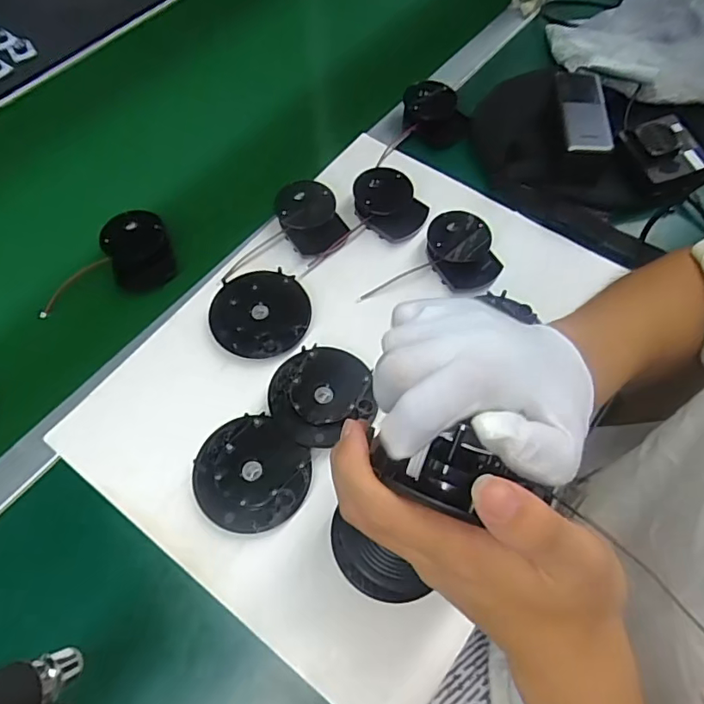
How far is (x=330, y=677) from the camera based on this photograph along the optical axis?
38.4 cm

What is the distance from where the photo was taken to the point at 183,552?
1.379 feet

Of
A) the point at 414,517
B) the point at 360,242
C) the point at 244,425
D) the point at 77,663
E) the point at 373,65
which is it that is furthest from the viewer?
the point at 373,65

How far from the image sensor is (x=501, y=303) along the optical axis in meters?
0.51

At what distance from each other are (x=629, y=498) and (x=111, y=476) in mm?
409

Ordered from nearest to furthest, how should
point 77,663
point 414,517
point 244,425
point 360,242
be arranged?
1. point 414,517
2. point 77,663
3. point 244,425
4. point 360,242

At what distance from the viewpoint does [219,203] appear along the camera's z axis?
3.381ft

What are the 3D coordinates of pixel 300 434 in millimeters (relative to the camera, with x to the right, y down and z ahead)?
(-43, 69, 445)

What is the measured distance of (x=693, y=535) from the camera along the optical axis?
0.31m

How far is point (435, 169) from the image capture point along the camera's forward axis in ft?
1.98

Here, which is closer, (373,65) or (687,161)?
(687,161)

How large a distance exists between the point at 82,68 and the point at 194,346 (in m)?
0.51

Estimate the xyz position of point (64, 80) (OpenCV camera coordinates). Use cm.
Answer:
(-40.8, -38.4, 73.8)

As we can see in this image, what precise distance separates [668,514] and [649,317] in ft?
0.42

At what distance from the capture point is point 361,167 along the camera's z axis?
0.61 metres

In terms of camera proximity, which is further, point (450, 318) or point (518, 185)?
point (518, 185)

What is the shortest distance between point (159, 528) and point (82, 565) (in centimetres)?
6.9

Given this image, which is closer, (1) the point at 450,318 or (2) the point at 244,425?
(1) the point at 450,318

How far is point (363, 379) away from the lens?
473mm

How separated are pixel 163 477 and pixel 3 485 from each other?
0.450 ft

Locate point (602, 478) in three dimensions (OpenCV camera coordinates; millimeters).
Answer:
(199, 101, 422)

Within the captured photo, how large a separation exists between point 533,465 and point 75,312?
471 mm

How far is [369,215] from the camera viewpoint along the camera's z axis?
547 millimetres
